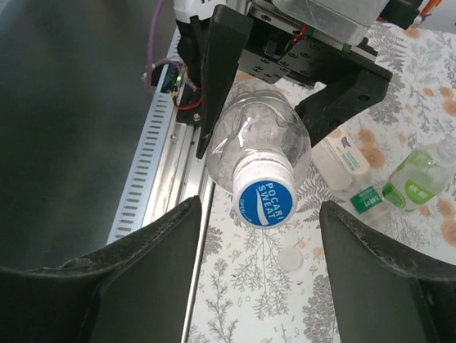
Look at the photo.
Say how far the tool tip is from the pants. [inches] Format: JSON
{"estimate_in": null}
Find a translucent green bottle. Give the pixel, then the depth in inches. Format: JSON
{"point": [422, 175], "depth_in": 16.2}
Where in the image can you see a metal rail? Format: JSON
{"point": [164, 150]}
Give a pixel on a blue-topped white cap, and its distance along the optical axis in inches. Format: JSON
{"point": [264, 198], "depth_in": 5.7}
